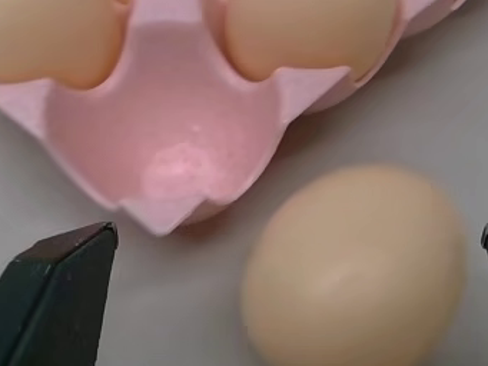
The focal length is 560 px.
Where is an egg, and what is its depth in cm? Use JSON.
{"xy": [355, 280], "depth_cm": 9.1}
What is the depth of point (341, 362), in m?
0.094
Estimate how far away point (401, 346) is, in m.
0.095
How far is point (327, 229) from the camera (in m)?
0.094
